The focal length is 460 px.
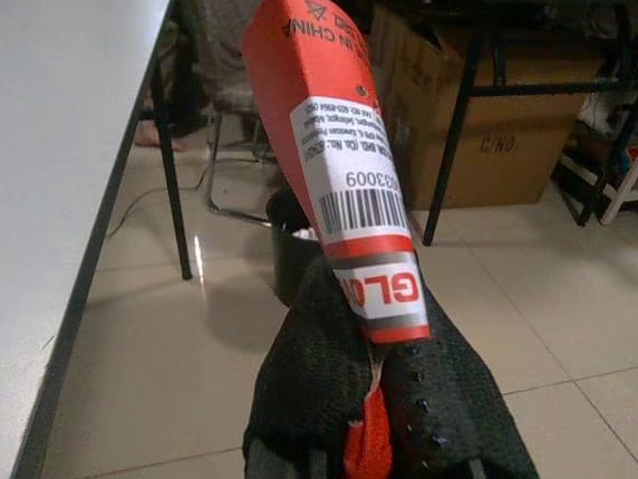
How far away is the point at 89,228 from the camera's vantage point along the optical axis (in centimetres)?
29.0

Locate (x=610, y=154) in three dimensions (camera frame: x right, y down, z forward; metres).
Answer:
(0.866, -0.252, 1.344)

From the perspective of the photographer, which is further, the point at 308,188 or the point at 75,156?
the point at 75,156

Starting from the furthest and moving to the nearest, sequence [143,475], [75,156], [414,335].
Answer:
1. [143,475]
2. [75,156]
3. [414,335]

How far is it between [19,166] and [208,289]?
2.810 feet

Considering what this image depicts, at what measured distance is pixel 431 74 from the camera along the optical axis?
129.4 cm

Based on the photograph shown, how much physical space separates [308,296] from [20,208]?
30.8 centimetres

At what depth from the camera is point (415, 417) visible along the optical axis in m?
0.057

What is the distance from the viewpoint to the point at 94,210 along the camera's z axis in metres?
0.304

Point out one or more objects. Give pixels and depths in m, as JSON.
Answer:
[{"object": "red tube", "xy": [341, 173], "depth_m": 0.065}]

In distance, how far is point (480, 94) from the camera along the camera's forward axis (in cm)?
110.9

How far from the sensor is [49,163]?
0.343 metres

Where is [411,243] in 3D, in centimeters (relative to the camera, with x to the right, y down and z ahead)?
(1.3, 0.1, 6.7)

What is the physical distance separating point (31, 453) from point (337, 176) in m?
0.211

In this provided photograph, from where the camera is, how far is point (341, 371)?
6.1cm

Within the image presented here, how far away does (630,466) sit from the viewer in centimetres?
90.3

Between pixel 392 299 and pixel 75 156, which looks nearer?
pixel 392 299

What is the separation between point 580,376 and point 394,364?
1.178 meters
